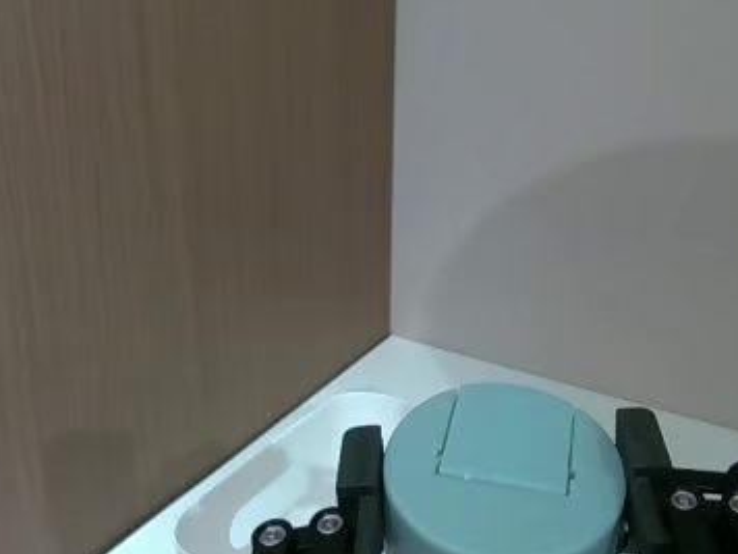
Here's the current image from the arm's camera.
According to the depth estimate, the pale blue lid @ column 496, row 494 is 16.9 cm from the camera.
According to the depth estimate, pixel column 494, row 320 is 86.1 cm from the camera.
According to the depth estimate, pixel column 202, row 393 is 70.4 cm from the camera.
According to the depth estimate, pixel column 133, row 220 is 59.1 cm from the camera.
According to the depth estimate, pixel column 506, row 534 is 16.4 cm from the camera.
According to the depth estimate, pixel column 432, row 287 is 89.0 cm from the camera.
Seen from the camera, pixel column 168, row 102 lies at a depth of 58.8 cm.
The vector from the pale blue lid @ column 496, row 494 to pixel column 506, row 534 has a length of 0.8 cm.
